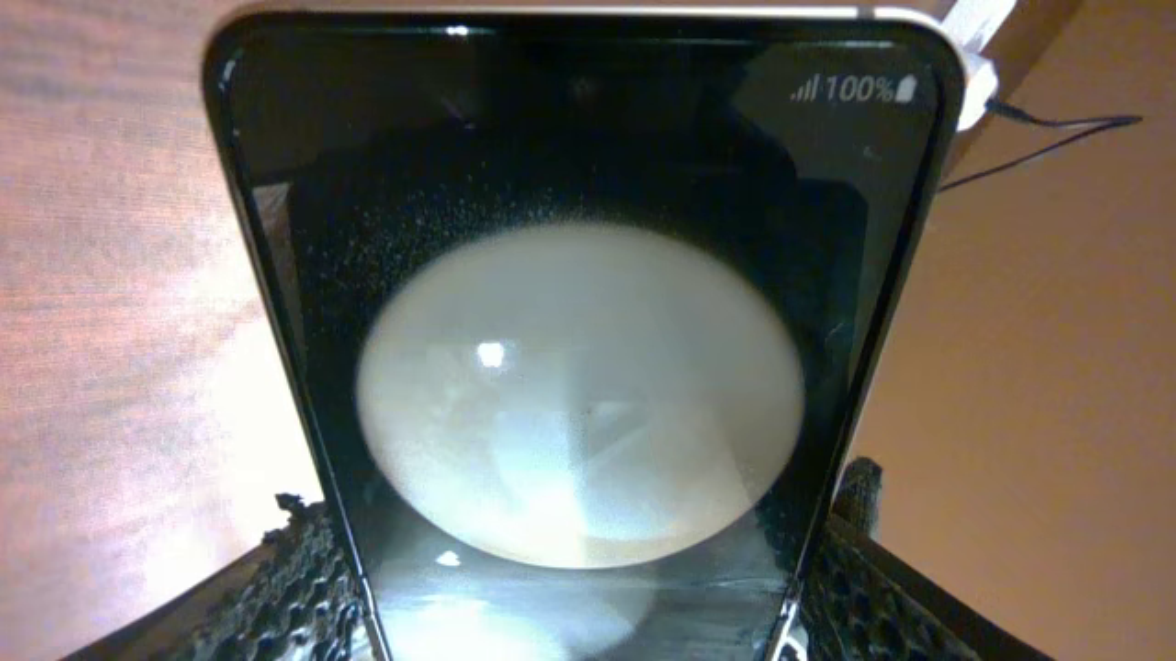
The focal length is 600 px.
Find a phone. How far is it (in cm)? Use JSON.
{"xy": [581, 202], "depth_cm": 6.5}
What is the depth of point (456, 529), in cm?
8.8
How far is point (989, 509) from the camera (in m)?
0.79
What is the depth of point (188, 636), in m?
0.06
